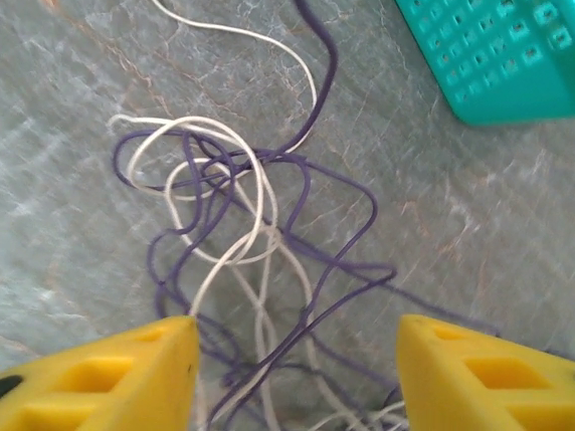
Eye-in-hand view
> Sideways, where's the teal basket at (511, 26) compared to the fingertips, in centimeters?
right by 8.3
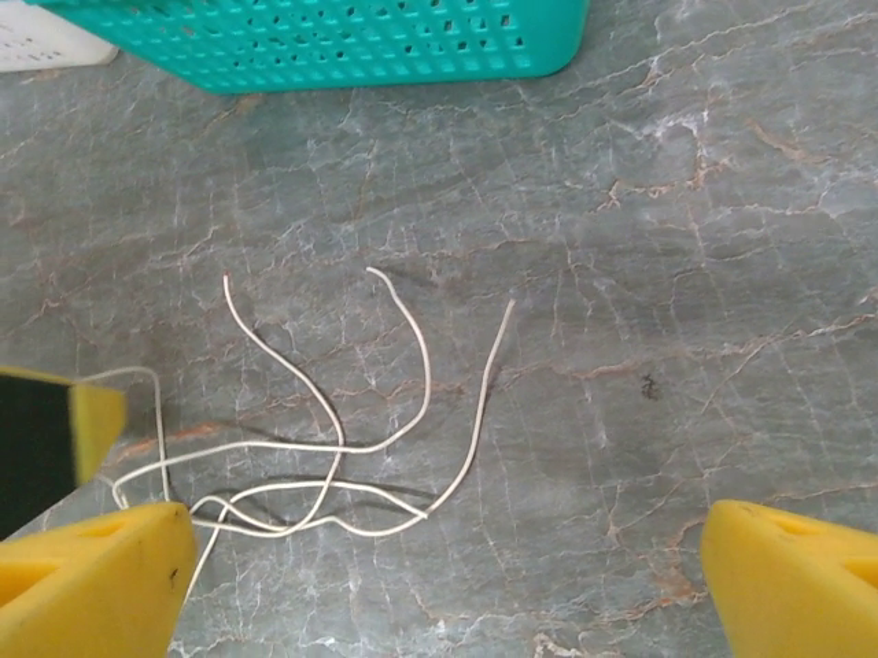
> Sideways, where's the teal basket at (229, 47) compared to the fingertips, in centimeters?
left by 8.9
